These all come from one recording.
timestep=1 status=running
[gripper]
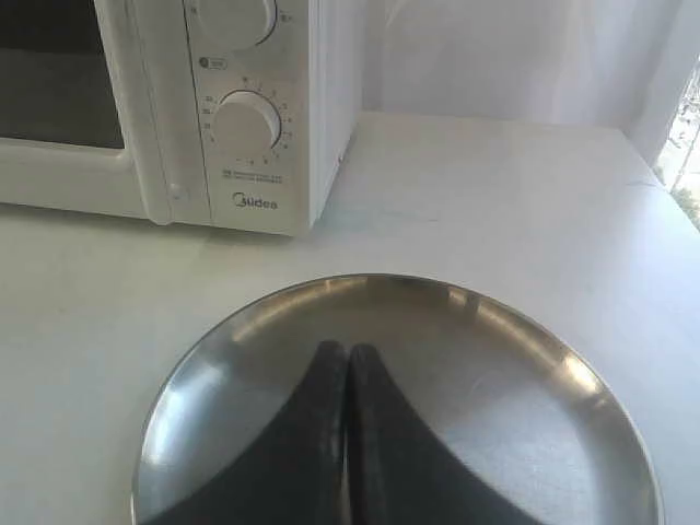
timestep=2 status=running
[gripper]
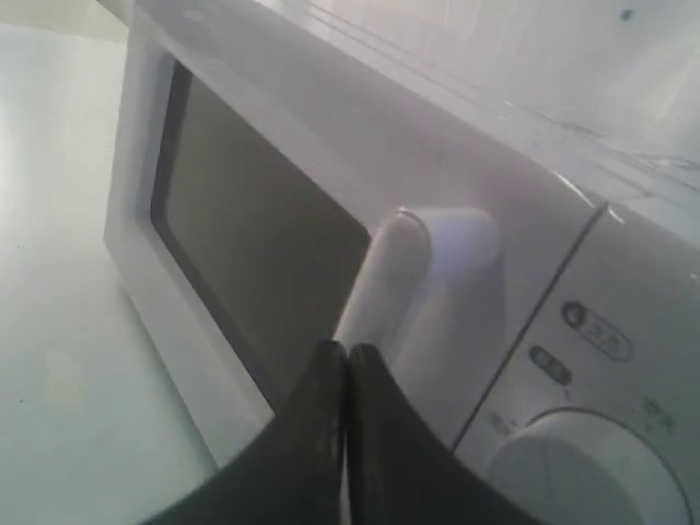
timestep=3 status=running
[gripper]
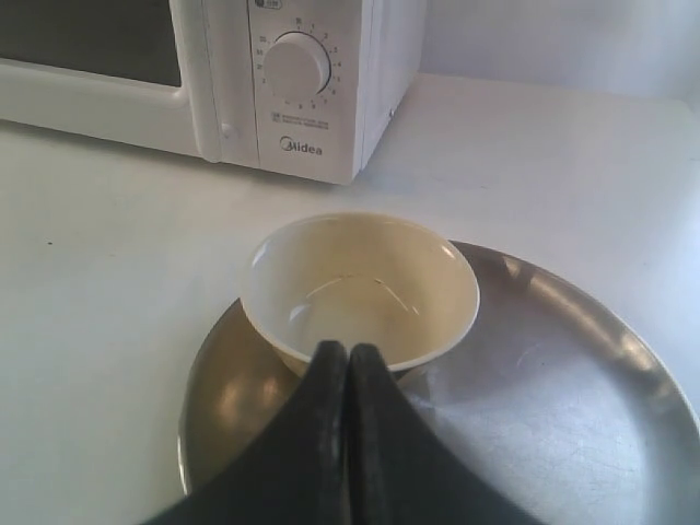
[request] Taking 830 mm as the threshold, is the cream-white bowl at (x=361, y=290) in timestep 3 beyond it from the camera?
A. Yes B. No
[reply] B
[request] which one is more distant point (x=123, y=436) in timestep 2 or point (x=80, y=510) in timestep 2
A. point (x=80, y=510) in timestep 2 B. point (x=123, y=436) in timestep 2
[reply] B
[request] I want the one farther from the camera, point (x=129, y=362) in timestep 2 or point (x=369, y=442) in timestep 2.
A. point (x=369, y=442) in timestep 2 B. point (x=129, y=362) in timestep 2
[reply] B
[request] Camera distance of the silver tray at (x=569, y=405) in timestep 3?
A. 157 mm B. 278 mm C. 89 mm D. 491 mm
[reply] B
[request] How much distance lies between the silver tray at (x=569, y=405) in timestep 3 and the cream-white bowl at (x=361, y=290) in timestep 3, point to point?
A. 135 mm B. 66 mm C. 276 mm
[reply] A
